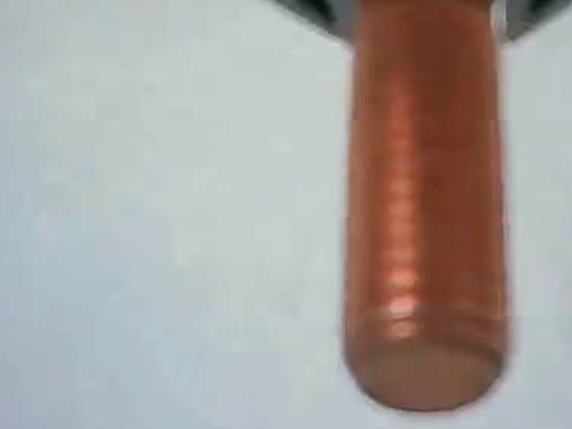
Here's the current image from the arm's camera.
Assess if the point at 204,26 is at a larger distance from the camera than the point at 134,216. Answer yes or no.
No
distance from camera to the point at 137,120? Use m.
Approximately 0.161 m
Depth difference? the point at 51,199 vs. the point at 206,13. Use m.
Approximately 0.029 m
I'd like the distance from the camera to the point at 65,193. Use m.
Approximately 0.173 m
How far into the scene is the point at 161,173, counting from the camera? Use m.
Approximately 0.173 m
